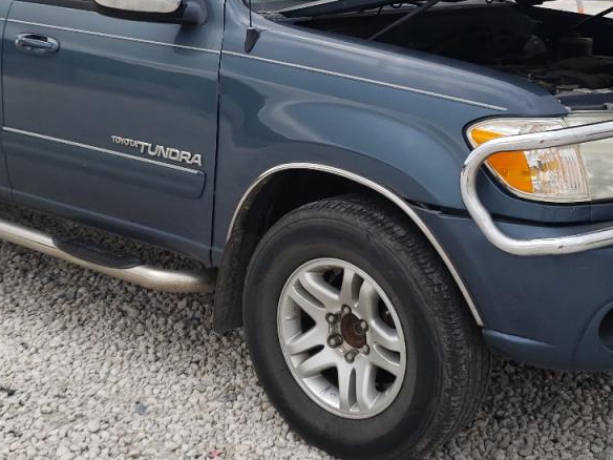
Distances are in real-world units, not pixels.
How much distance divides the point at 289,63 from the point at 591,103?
0.93 m

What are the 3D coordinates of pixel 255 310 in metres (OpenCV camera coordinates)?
(-0.17, 0.26, 3.33)

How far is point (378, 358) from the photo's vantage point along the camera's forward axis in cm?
309

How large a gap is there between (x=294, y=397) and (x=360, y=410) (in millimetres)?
250

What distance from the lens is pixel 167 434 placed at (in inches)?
136

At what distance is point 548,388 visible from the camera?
3.83 meters

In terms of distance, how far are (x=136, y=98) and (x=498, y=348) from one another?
155 centimetres

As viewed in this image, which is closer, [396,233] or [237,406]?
[396,233]

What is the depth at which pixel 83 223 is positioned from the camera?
393cm

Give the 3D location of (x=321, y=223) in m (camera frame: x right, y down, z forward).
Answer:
(0.05, -0.02, 3.05)

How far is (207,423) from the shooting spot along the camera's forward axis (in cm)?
353

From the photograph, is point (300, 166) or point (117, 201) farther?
point (117, 201)

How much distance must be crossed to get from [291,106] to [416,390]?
3.08ft

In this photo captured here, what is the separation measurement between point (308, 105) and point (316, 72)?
0.35 feet

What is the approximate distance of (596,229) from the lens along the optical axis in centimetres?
276

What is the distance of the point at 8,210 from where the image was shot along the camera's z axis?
5.65m

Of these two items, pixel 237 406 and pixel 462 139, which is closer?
pixel 462 139

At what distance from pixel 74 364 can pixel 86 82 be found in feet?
3.65

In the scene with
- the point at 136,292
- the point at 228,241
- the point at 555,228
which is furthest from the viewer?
the point at 136,292

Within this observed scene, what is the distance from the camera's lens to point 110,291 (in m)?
4.67

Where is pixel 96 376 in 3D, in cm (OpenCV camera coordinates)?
(-81, 56, 386)

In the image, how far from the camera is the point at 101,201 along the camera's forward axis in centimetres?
378

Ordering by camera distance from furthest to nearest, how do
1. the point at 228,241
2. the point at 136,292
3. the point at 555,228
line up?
the point at 136,292, the point at 228,241, the point at 555,228
